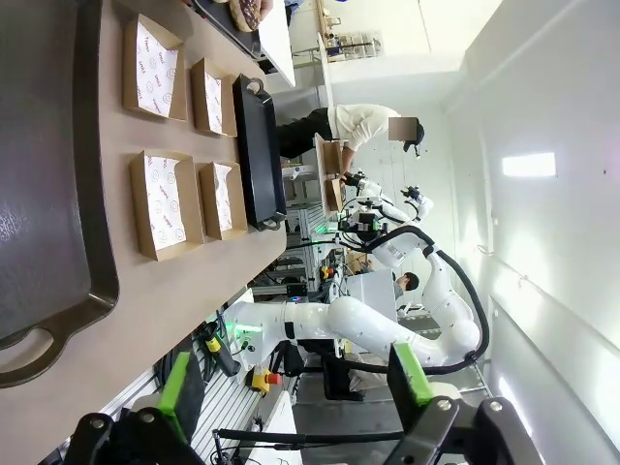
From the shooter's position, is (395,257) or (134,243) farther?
(395,257)

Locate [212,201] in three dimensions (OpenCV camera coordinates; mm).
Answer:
(-161, -66, 605)

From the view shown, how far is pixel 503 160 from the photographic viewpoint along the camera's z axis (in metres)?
3.289

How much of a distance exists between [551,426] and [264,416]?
9.087 feet

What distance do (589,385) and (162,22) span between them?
10.050 ft

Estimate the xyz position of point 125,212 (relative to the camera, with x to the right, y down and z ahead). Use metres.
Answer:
(-0.228, -0.034, 0.410)

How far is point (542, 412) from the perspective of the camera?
240.9 cm

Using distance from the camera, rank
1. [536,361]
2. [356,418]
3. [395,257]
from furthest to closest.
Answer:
[356,418]
[536,361]
[395,257]

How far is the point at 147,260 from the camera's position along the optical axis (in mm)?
449

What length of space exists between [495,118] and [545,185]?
3.827ft

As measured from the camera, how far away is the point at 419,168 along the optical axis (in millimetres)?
4629

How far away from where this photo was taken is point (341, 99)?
430.8cm

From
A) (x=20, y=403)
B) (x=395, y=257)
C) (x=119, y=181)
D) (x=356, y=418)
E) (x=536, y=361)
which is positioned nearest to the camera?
(x=20, y=403)

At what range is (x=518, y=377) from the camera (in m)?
2.983

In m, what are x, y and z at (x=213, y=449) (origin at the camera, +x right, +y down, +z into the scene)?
(-0.232, 0.540, 0.776)

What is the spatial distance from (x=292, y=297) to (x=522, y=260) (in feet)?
7.599

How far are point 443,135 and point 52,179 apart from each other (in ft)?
16.414

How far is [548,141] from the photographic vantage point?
7.974 ft

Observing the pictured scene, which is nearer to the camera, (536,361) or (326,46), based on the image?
(536,361)

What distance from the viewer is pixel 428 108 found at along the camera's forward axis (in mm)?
4532

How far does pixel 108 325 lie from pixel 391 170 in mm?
4655

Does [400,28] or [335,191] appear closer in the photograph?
[335,191]

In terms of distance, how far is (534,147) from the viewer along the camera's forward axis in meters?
2.663
